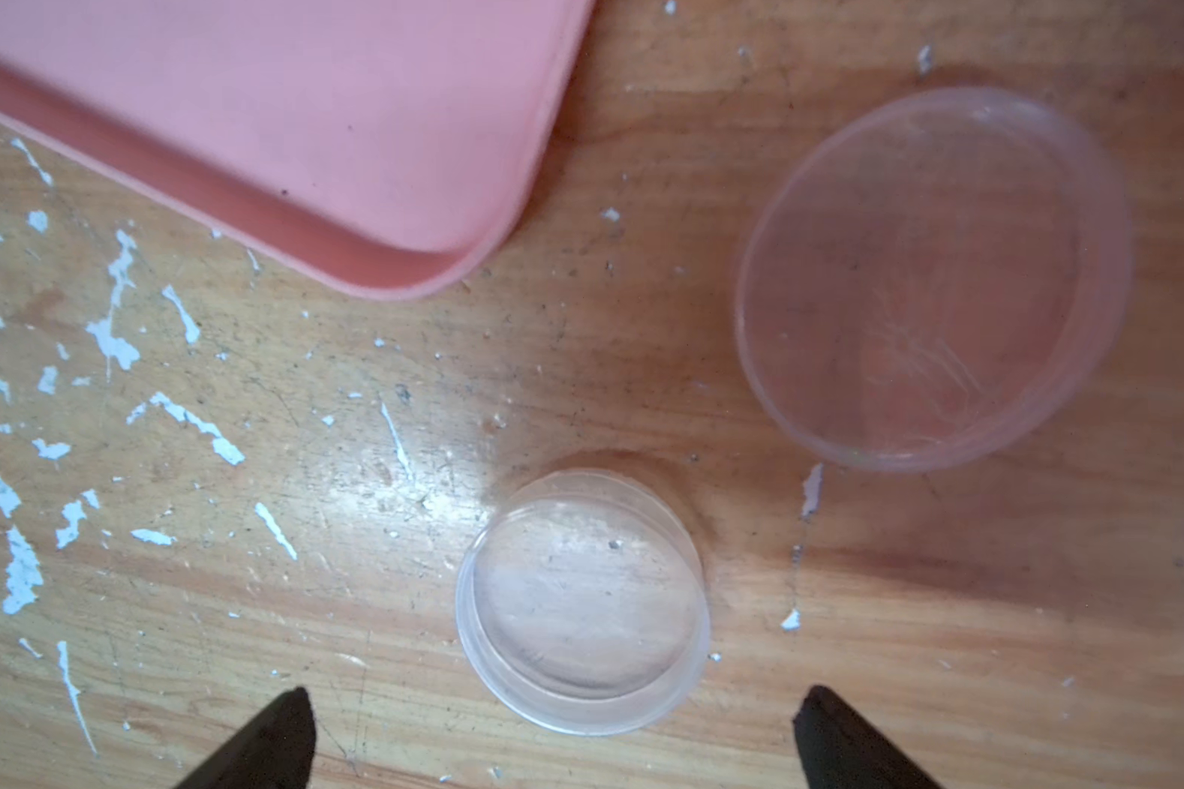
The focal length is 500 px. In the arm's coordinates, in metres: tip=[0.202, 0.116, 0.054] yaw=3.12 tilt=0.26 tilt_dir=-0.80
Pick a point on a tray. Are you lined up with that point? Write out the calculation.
Tray: at (339, 123)
Going straight down, the gripper lands at: (590, 586)
Error right in the image ≈ -0.058 m
Error up in the image ≈ 0.105 m
Image right, in the arm's axes = (cos(yaw), sin(yaw)) = (cos(3.12), sin(3.12)) = (-1.000, 0.022)
Image up, in the arm's axes = (-sin(yaw), cos(yaw)) = (-0.022, -1.000)
Move = error right × image right + error up × image up = -0.058 × (-1.000, 0.022) + 0.105 × (-0.022, -1.000) = (0.056, -0.106) m
Target = tip + move = (0.202, 0.116) + (0.056, -0.106) = (0.258, 0.010) m
Length of the move = √(0.056² + (-0.106)²) = 0.120 m
Lined up (within 0.02 m)? 0.120 ≥ 0.02, so no
